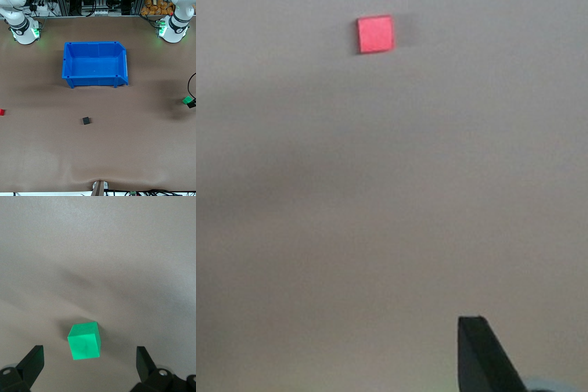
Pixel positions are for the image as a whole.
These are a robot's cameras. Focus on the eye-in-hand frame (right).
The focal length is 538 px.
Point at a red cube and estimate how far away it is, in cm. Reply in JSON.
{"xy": [374, 35], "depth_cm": 56.1}
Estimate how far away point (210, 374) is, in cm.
70.4
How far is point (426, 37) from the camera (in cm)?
58.3
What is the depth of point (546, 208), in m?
0.630
